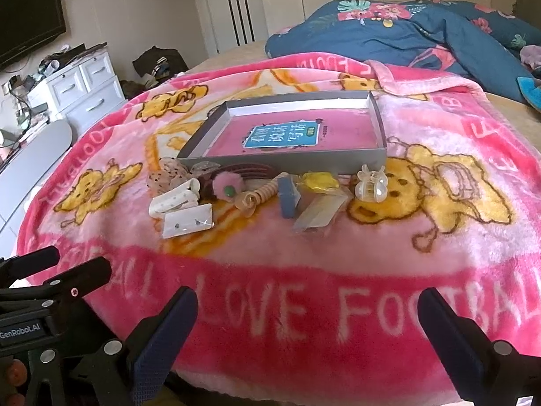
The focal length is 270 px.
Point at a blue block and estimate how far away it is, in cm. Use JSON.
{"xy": [289, 198], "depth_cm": 28.6}
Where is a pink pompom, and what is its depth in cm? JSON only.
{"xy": [224, 186], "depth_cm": 31.4}
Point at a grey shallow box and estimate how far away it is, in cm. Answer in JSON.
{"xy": [266, 156], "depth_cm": 34.8}
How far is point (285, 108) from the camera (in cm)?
52.3
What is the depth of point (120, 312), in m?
0.235
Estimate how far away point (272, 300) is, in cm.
23.2
